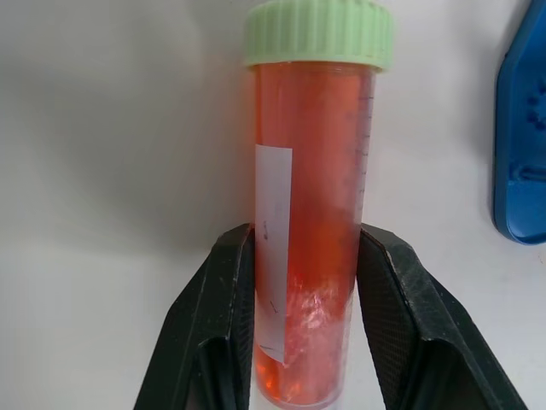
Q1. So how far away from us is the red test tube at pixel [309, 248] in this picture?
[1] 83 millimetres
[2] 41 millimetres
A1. 1

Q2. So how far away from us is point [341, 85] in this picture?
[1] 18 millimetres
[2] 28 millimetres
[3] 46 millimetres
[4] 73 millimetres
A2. 4

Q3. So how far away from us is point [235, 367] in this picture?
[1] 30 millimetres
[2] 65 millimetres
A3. 2

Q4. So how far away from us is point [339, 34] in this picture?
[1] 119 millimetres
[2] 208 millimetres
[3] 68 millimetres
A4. 3

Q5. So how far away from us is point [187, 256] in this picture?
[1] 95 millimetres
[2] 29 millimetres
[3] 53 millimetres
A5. 1

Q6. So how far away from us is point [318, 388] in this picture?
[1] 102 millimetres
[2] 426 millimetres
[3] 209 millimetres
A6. 1

